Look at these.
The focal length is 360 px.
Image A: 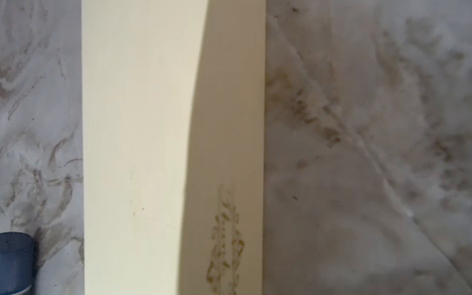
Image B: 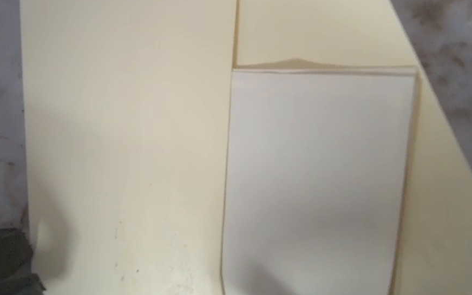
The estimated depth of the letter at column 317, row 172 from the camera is 4 inches.
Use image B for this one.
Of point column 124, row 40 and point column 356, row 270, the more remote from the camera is point column 124, row 40.
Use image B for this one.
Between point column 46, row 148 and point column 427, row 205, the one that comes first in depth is point column 427, row 205.
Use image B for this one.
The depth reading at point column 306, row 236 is 4 inches.
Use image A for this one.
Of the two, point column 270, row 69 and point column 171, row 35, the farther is point column 171, row 35.
